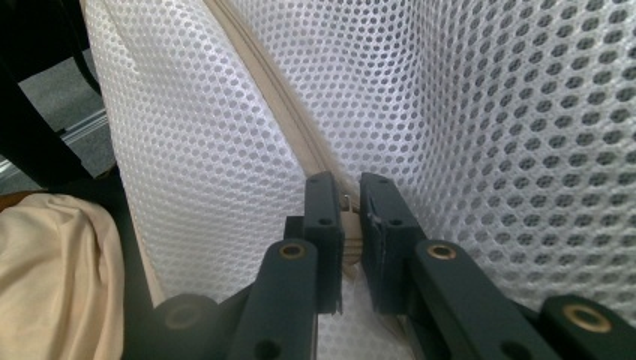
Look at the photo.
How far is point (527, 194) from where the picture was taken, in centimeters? Its depth is about 7.4 cm.
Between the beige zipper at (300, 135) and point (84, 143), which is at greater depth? It would be point (84, 143).
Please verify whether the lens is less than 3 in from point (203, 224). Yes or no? no
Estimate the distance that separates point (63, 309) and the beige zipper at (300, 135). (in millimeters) ~259 mm
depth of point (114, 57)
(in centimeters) Around 13.9 cm.
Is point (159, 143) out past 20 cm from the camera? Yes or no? no
